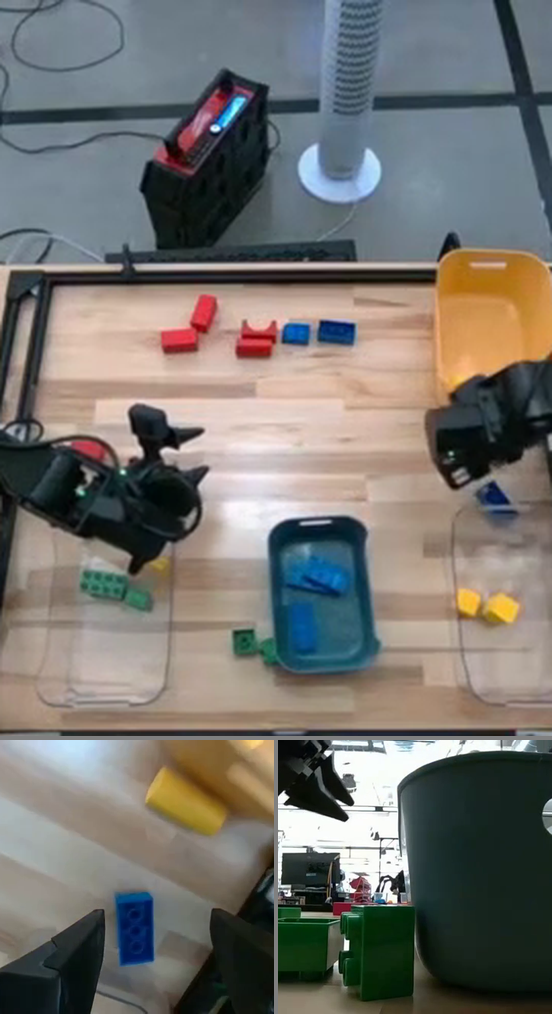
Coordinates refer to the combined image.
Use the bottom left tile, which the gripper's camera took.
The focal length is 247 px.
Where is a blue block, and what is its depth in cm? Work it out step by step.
Location: (135, 927)
Endpoints: (133, 891), (135, 963)
Span in the image = √((135 - 133)² + (963 - 891)²) = 72 px
True span ≈ 6.9 cm
Distance = focal length × true span / span in the image = 247 × 6.9 / 72 = 23.7 cm
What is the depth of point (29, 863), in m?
0.209
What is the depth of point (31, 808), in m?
0.196
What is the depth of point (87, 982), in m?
0.080
